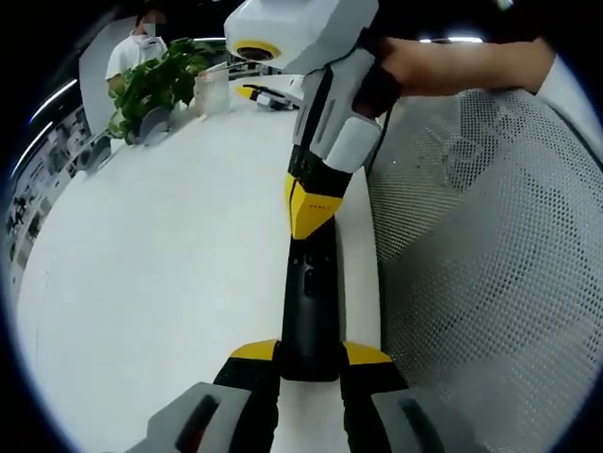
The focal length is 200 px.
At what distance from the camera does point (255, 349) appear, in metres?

0.090

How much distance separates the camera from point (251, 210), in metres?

0.194

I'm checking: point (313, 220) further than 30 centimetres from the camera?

no

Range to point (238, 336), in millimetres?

123

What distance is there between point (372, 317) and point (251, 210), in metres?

0.149

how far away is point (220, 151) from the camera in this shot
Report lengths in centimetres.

27.1

